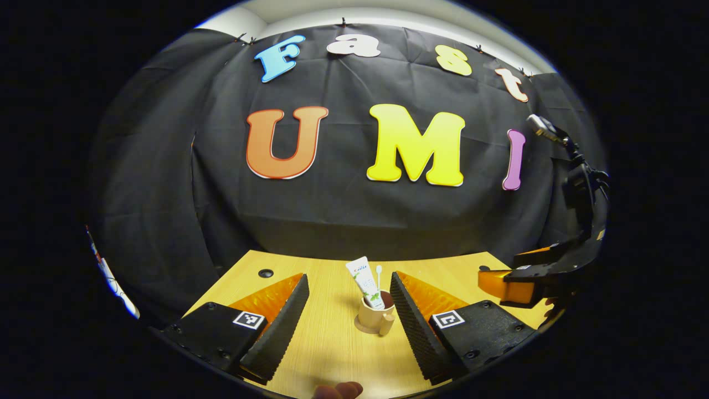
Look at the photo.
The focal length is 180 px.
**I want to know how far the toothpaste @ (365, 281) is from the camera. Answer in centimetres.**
30cm

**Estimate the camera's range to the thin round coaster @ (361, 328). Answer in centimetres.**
29cm

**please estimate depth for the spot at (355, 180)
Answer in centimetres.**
55cm

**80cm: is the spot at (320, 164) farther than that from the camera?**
no

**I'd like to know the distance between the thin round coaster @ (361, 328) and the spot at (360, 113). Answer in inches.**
27in

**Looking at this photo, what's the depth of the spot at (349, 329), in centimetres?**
29cm

